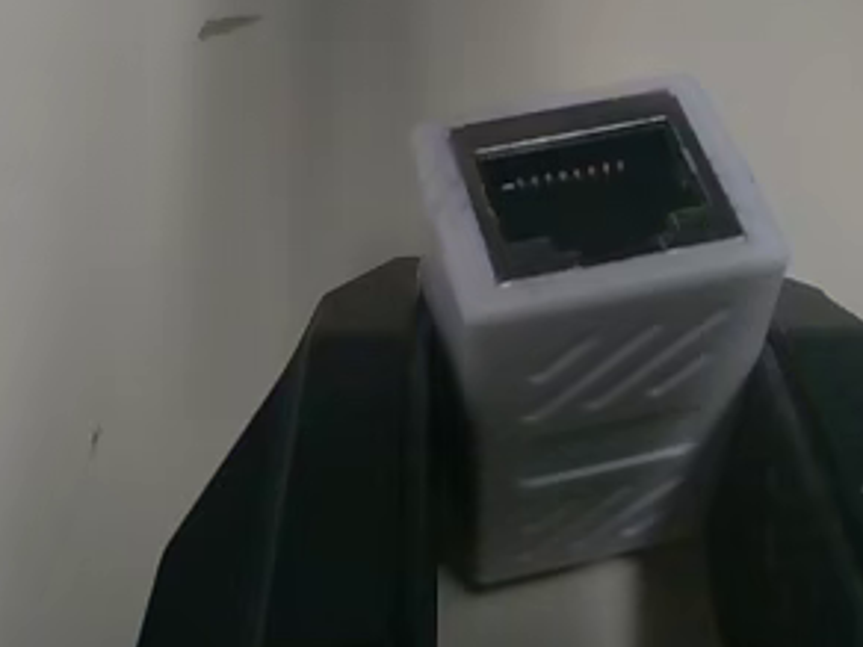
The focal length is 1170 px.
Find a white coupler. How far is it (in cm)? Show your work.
Location: (589, 317)
Edges: (451, 354), (775, 304)
Span in the image = sqrt((775 - 451)^2 + (354 - 304)^2) = 328 px
Physical span: about 2.1 cm
Depth = focal length * physical span / span in the image = 1170 * 2.1 / 328 = 7.5 cm
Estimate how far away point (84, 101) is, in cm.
12.3
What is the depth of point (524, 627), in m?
0.091
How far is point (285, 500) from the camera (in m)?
0.066
